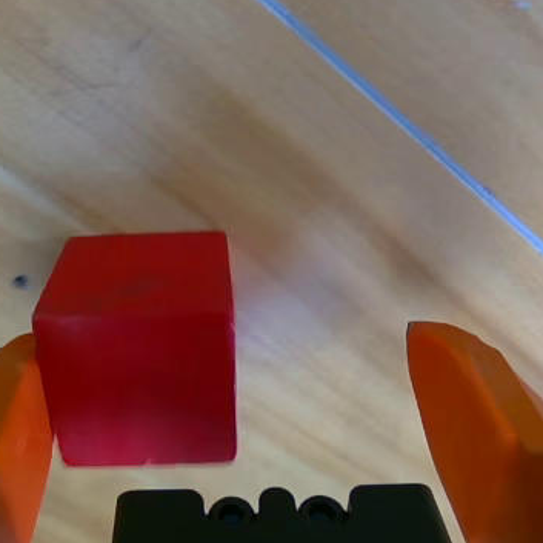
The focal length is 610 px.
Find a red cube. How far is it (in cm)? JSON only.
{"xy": [133, 319], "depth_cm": 11.7}
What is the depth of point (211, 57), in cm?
13.1
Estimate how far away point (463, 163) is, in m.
0.141
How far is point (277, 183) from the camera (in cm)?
14.5
